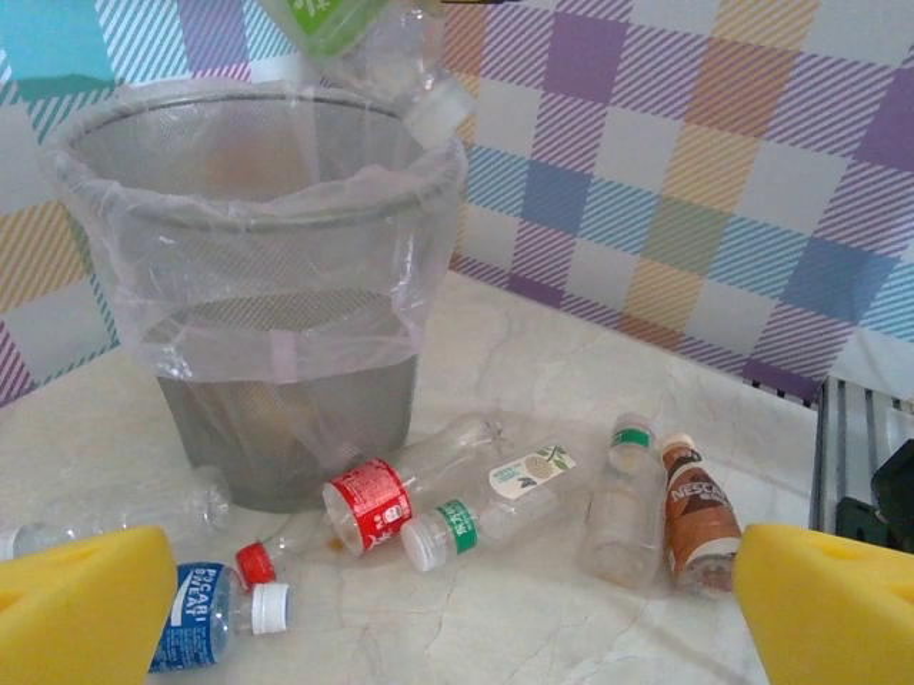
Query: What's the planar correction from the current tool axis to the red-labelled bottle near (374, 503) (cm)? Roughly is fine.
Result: left 6 cm, then down 22 cm
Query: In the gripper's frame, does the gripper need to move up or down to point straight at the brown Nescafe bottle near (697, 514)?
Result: down
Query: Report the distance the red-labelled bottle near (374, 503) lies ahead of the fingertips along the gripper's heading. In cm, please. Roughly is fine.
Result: approximately 26 cm
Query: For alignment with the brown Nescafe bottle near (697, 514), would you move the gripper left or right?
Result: right
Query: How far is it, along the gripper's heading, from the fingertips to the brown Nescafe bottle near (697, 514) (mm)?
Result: approximately 266 mm
